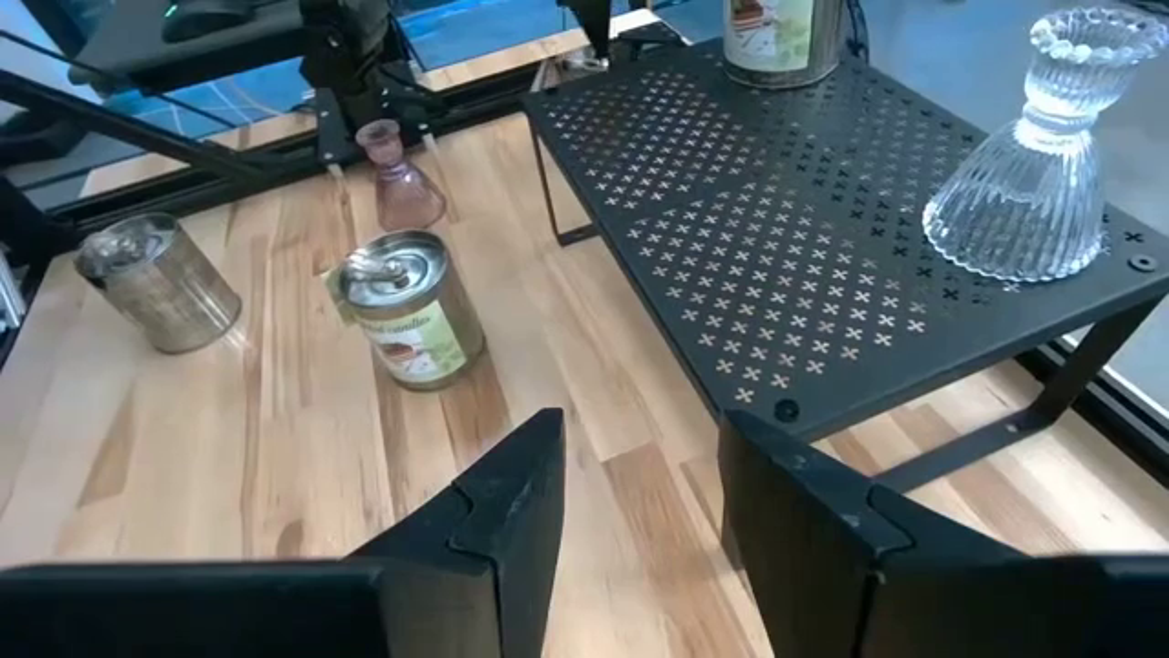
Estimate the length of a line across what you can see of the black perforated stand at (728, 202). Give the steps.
Real span ≈ 38.2 cm
Edges: (537, 93), (1071, 400)
Span in pixels = √((1071 − 537)² + (400 − 93)²) = 616 px
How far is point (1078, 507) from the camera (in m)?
0.32
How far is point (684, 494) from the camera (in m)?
0.35
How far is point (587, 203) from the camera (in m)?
0.33
